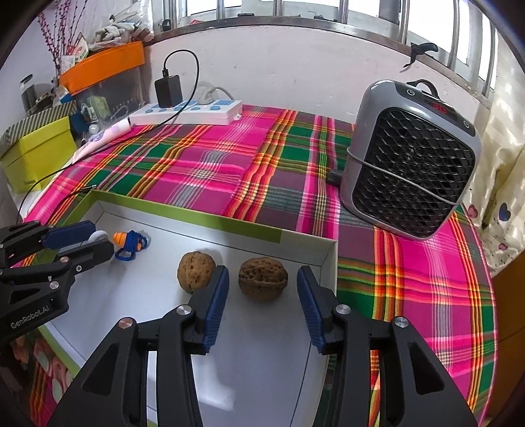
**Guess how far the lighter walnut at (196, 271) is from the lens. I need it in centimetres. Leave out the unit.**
12

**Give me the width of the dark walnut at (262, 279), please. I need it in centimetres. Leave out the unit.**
3

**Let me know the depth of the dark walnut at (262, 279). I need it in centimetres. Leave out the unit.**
12

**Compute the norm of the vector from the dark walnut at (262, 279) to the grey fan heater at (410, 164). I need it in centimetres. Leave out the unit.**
14

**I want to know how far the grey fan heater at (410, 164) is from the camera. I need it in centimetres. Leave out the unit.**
12

